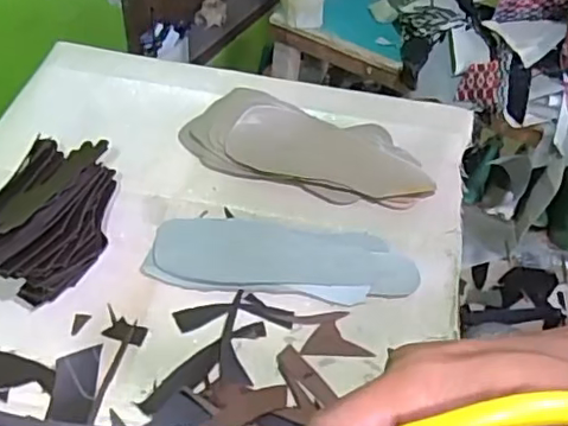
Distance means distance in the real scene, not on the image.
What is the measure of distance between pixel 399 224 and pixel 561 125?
45.0cm

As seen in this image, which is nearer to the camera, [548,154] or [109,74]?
[109,74]

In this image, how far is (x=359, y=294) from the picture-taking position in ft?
2.420

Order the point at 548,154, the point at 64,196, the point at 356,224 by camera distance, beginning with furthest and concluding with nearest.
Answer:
the point at 548,154 > the point at 356,224 > the point at 64,196

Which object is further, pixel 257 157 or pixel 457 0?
pixel 457 0

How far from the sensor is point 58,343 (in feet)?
2.257

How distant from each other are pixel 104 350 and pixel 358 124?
42.8cm

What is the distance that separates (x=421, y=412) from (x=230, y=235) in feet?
1.760

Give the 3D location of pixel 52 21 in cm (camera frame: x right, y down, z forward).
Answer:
(-39.5, -32.8, 112.9)

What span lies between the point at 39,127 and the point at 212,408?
425mm

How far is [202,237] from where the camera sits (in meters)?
0.769

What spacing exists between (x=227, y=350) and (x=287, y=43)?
0.747m

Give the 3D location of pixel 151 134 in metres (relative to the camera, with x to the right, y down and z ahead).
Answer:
(-0.173, -0.104, 0.871)

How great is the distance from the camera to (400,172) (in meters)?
0.834

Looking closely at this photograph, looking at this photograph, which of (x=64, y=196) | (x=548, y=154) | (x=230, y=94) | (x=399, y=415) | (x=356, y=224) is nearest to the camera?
(x=399, y=415)

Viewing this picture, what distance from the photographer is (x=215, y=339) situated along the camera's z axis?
2.301ft

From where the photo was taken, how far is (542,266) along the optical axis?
5.249ft

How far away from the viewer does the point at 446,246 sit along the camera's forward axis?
78.2 cm

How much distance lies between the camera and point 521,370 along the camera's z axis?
9.84 inches

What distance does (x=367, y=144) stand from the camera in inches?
34.02

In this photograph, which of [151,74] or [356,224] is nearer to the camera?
[356,224]

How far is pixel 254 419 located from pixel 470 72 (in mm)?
711

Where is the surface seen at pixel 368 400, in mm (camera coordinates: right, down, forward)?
(32, 70, 259)
